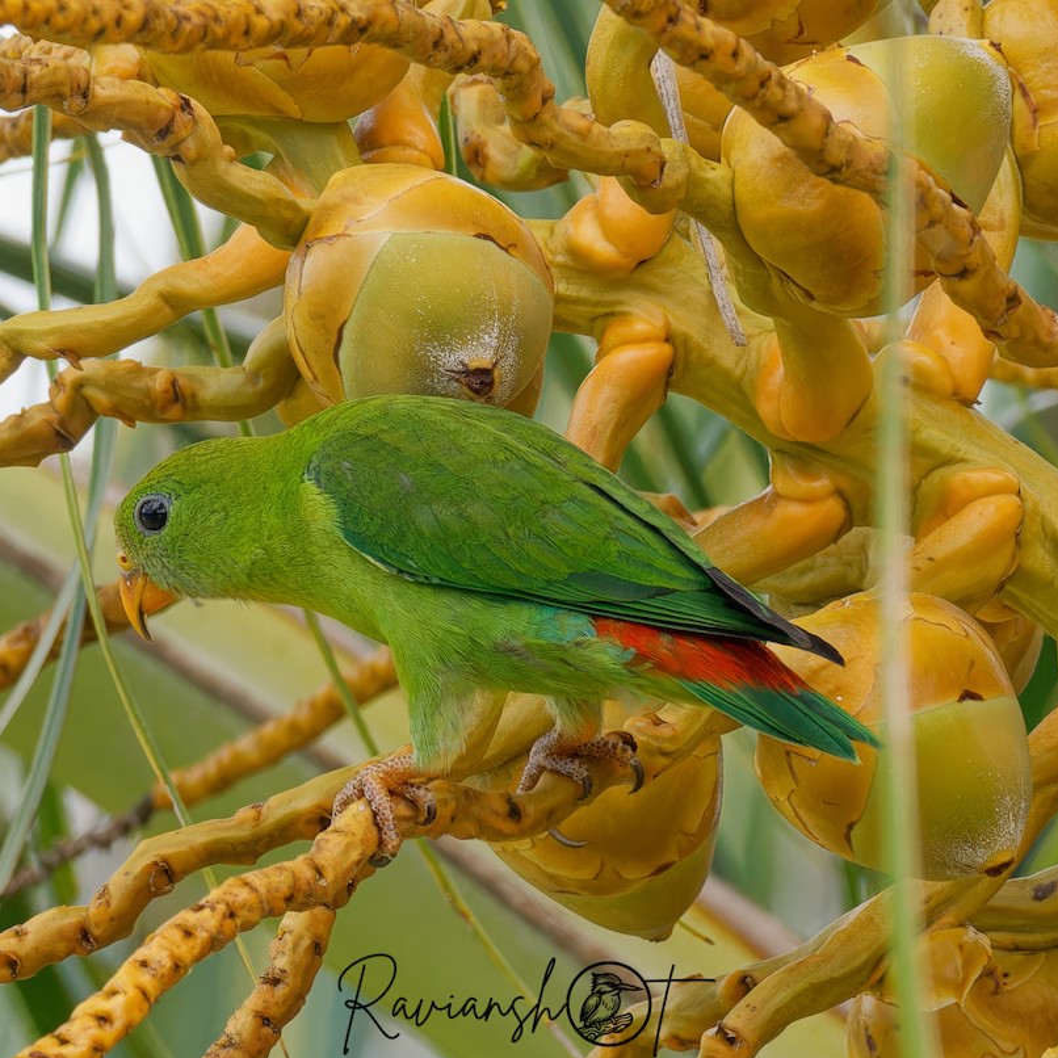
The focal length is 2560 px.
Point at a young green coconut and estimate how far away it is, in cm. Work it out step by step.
Location: (848, 217)
Edge pixels: (763, 257), (987, 49)
Apparent size = √((987 - 763)² + (257 - 49)²) = 306 px
Physical size ≈ 4.6 cm
Distance = focal length · physical size / apparent size = 2560 · 4.6 / 306 = 38.5 cm
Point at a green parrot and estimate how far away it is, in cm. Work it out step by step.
Location: (475, 580)
Edge pixels: (147, 479), (872, 738)
Apparent size = √((872 - 147)² + (738 - 479)²) = 770 px
Physical size ≈ 14.9 cm
Distance = focal length · physical size / apparent size = 2560 · 14.9 / 770 = 49.5 cm
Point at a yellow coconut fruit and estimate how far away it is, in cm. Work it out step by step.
Location: (941, 737)
Edge pixels: (853, 597), (966, 874)
Apparent size = √((966 - 853)² + (874 - 597)²) = 299 px
Physical size ≈ 4.5 cm
Distance = focal length · physical size / apparent size = 2560 · 4.5 / 299 = 38.5 cm
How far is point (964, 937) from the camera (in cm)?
41.7
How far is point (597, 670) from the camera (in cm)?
48.3
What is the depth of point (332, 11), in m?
0.338
